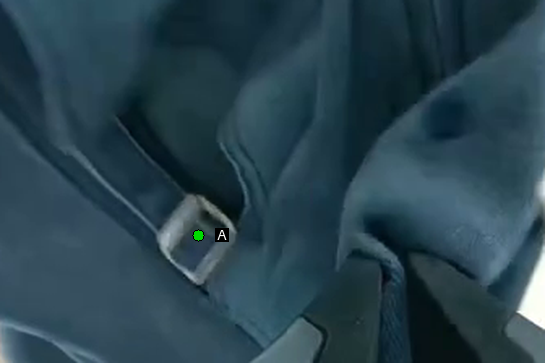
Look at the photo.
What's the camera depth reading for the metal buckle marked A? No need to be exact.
19 cm

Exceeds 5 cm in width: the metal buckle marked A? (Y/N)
N

